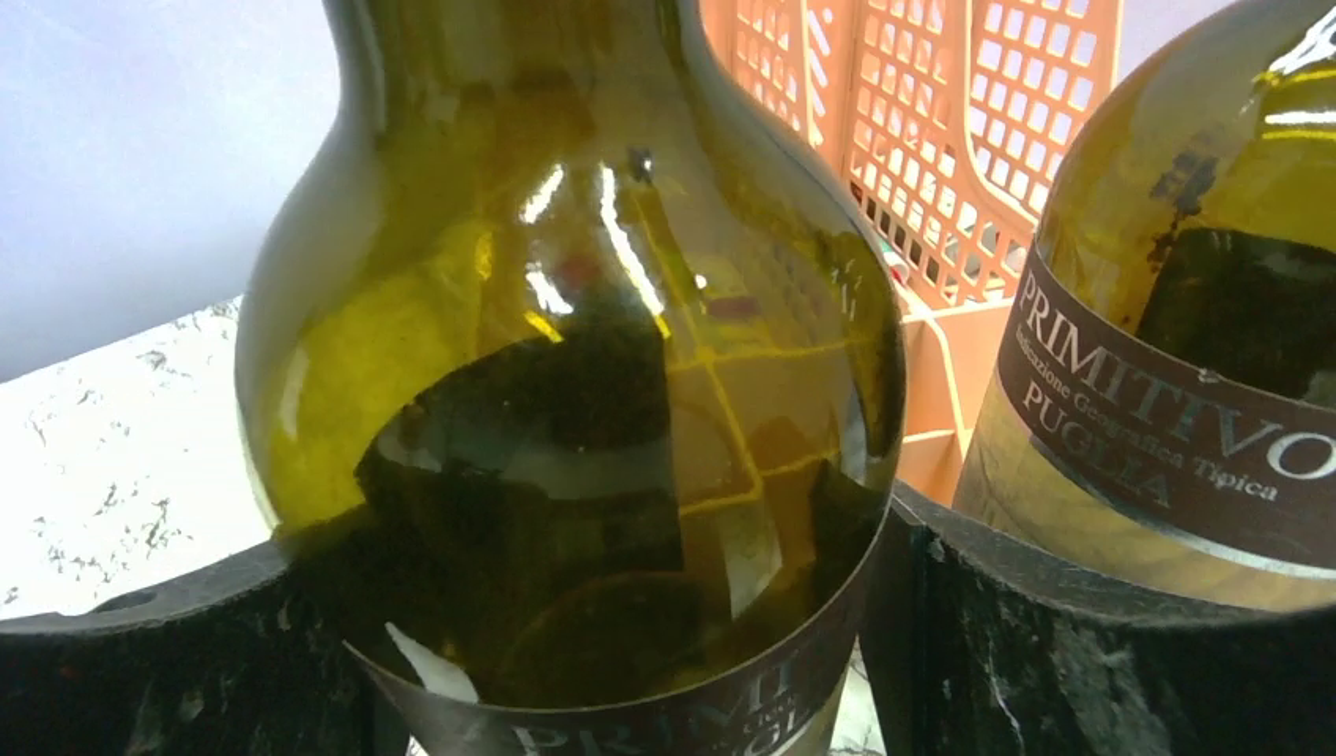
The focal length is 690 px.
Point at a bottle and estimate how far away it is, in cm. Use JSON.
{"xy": [572, 350], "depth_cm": 6.5}
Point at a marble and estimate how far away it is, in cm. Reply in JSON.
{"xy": [123, 512], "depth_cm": 31.1}
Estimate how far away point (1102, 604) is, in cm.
6.8
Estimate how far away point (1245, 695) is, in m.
0.048
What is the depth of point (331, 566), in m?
0.076
